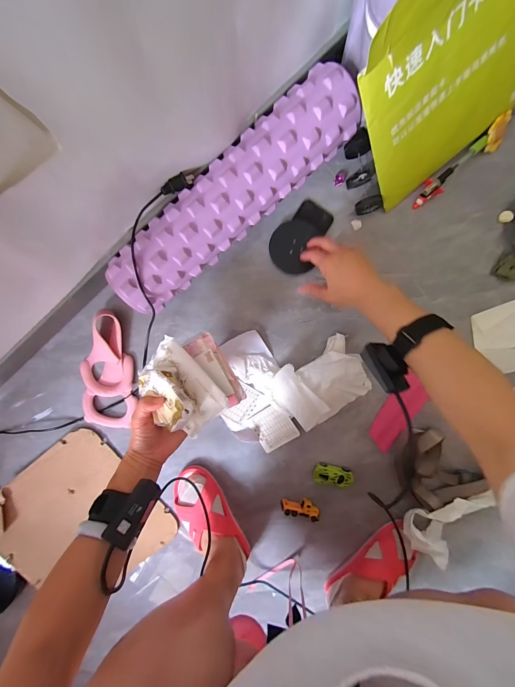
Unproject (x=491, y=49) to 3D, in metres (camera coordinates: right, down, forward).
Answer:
(0.301, -0.378, 0.349)

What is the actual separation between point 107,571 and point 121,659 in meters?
0.082

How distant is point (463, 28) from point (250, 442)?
2.179 feet

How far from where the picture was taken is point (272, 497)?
566 mm

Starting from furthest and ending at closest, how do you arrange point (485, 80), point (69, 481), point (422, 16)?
point (69, 481), point (485, 80), point (422, 16)

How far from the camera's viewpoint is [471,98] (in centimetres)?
38.5

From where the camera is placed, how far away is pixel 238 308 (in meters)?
0.499

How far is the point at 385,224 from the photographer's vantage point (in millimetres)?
481

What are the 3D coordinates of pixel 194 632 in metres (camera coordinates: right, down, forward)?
(-0.064, 0.298, 0.279)

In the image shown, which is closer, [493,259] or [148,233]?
[148,233]

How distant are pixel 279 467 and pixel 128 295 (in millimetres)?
430

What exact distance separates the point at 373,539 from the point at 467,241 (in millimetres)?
604

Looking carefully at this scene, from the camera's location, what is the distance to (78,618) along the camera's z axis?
0.269 meters

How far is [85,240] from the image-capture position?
40.6 centimetres

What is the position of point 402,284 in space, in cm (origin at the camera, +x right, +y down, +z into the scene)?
(26.6, -10.7, 49.7)

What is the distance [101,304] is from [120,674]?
1.590 ft

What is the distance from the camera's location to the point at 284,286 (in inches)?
19.65

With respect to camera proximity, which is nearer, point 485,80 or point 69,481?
point 485,80

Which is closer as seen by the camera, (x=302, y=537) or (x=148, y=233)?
(x=148, y=233)

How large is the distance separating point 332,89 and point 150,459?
22.31 inches

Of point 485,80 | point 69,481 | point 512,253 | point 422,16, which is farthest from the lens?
point 69,481

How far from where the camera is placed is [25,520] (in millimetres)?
538

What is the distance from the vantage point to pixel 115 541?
0.299 meters
